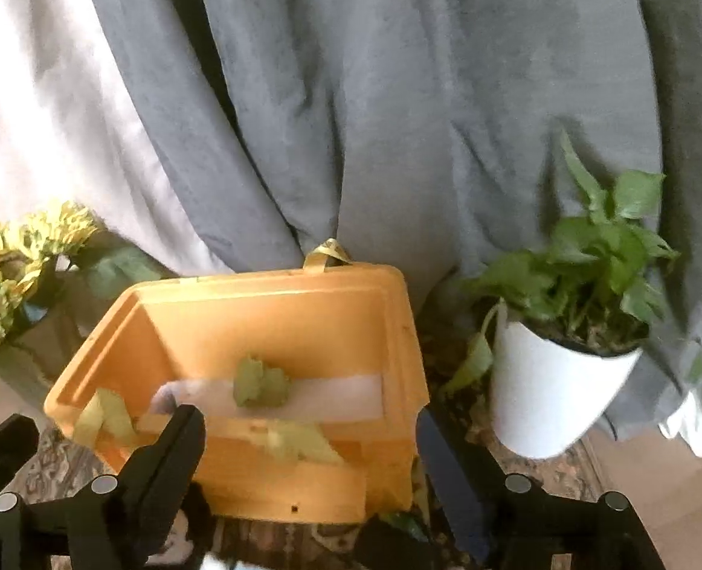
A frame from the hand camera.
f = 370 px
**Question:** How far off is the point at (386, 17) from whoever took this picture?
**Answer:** 0.224 meters

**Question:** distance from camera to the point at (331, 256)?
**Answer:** 0.361 meters

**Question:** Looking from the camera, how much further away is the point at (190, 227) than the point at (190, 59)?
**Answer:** 0.204 meters

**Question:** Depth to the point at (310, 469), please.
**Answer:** 0.235 meters

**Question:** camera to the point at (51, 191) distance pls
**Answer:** 0.349 meters

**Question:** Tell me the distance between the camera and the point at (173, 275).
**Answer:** 0.423 meters

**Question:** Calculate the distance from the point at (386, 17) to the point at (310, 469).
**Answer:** 0.332 meters

